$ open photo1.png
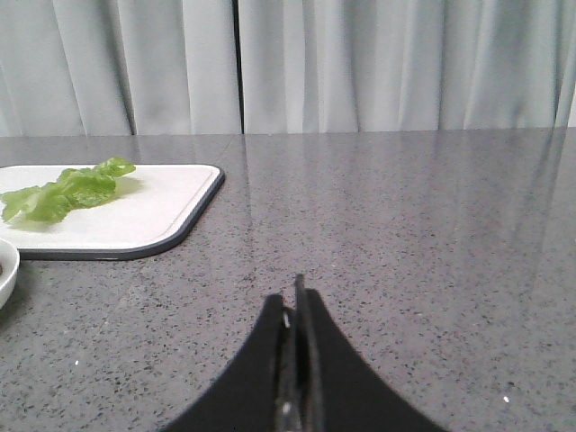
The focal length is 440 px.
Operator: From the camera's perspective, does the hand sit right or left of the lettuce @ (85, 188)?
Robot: right
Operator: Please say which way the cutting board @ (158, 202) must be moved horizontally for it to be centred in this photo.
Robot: right
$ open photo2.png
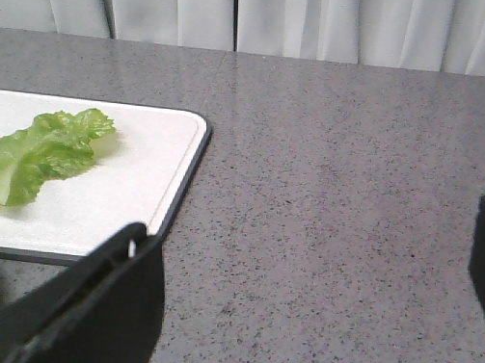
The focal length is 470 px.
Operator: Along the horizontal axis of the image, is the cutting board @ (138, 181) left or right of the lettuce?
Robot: right
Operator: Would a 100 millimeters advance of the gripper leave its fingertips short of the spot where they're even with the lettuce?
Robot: Yep
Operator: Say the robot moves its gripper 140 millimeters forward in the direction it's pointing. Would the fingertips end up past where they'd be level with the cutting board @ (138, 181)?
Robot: Nope
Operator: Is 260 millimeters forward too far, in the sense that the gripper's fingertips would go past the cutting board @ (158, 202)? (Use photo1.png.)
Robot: Nope
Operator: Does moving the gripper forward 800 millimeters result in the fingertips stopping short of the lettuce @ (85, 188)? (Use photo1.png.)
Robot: Nope
